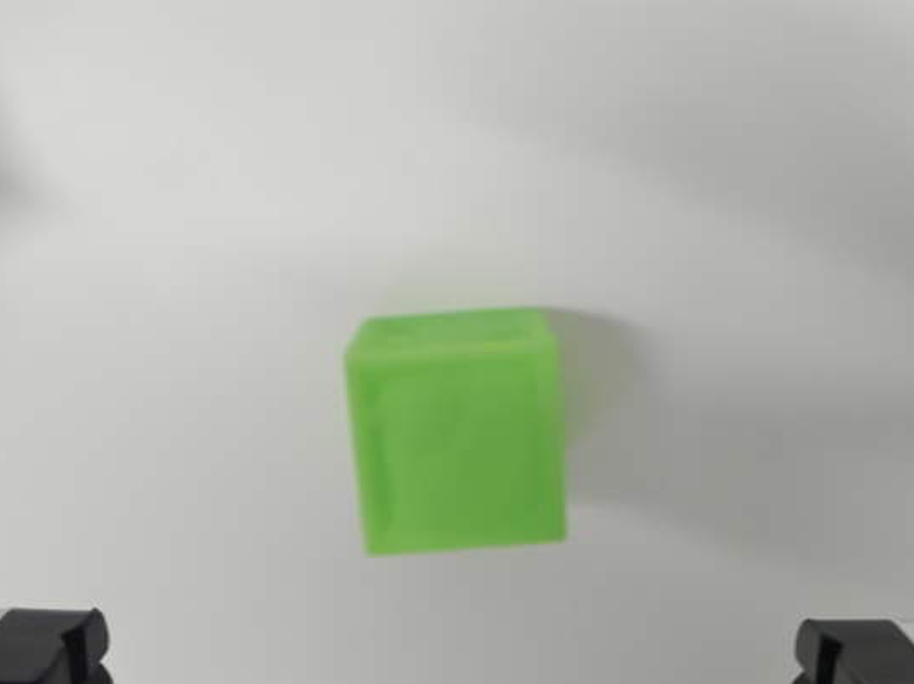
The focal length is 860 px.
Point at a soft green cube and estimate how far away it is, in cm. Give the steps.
Location: (453, 392)
Edge pixels: (354, 437), (563, 423)
Size in pixels = √((563 - 354)² + (437 - 423)²) = 209 px
True size ≈ 5.3 cm
Depth = focal length × true size / size in pixels = 860 × 5.3 / 209 = 21.8 cm
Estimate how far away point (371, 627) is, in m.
0.288
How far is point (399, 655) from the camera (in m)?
0.291
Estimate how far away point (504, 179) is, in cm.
25.3
